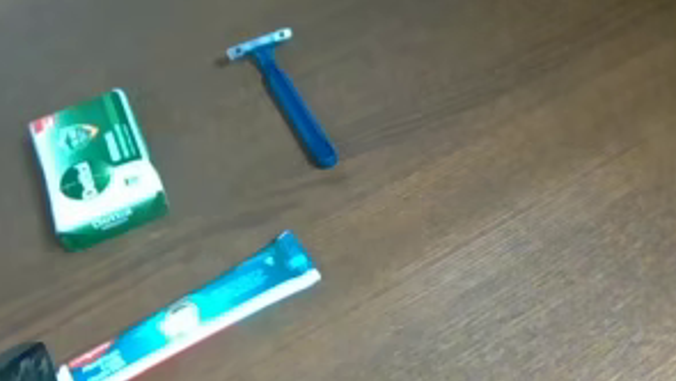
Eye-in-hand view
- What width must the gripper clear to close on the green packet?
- 0.056m.
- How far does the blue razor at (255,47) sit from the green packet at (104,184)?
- 0.141m.
